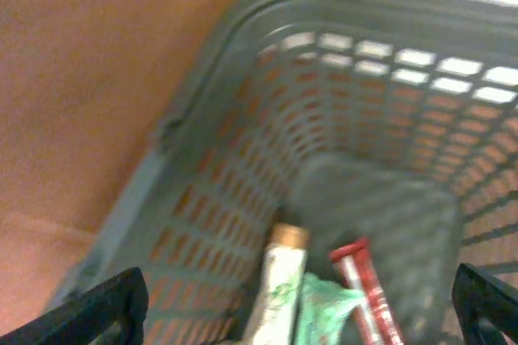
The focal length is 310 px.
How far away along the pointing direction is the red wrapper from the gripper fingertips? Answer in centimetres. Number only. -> 23
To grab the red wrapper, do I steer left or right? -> right
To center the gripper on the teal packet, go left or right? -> right
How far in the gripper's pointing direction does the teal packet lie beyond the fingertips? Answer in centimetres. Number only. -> 18
